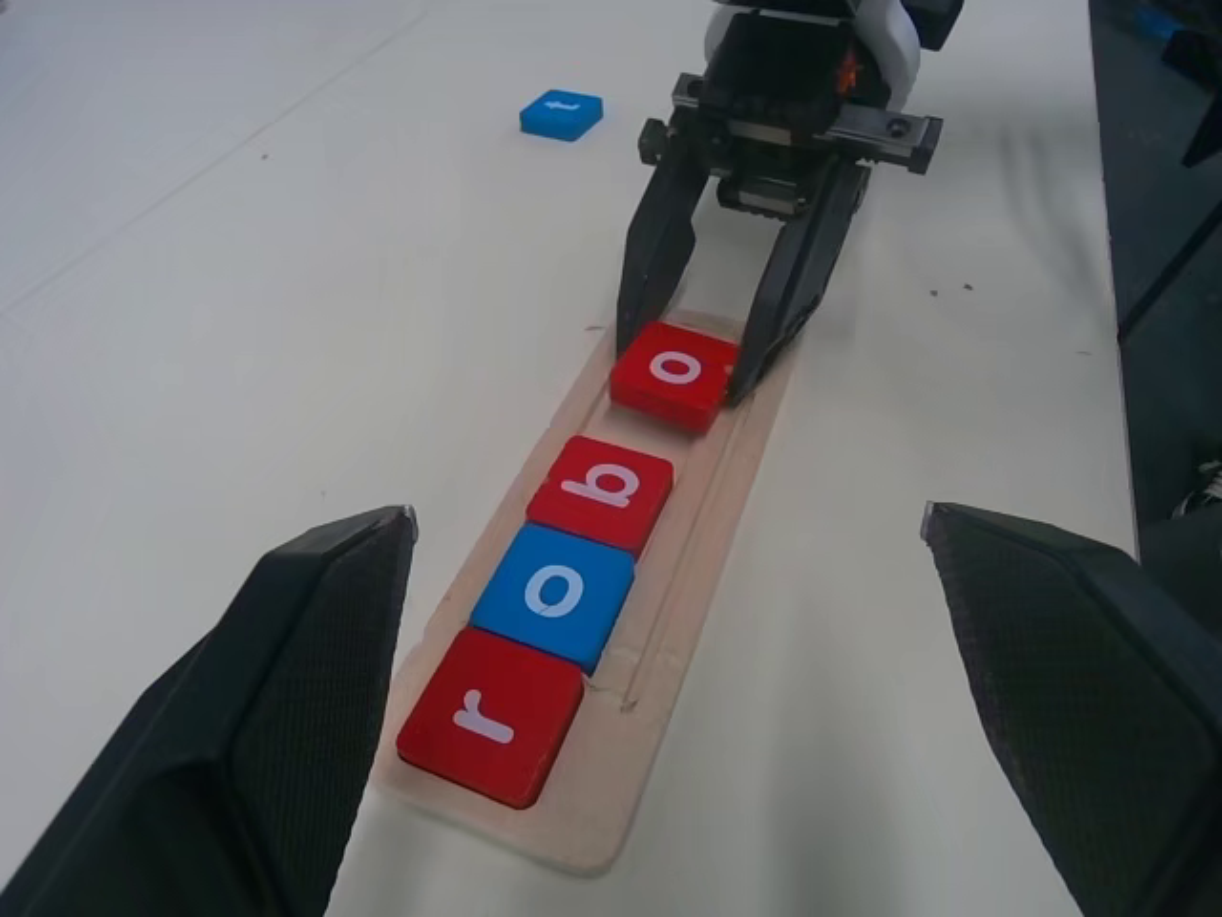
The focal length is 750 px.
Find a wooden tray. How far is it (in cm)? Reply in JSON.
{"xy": [575, 830], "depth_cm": 14.6}
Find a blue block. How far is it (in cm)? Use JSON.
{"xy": [554, 597], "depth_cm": 17.4}
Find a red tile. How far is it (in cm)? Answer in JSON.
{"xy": [604, 491], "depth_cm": 19.4}
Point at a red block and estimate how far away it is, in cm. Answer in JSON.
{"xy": [485, 726], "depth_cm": 15.5}
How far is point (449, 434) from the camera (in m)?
0.225
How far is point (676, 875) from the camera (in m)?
0.143
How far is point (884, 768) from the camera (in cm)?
15.4
